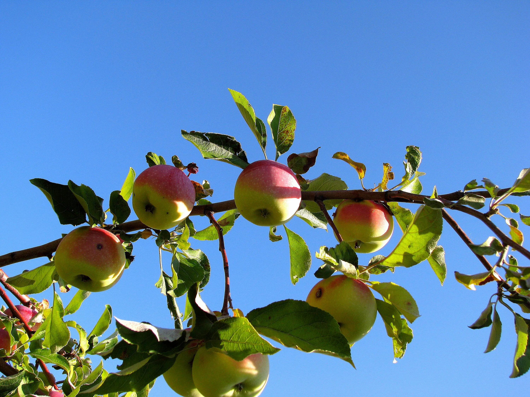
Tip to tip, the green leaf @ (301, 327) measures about eight centimetres.
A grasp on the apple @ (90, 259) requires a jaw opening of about seven centimetres.
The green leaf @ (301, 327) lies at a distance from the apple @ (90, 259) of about twenty-four centimetres.
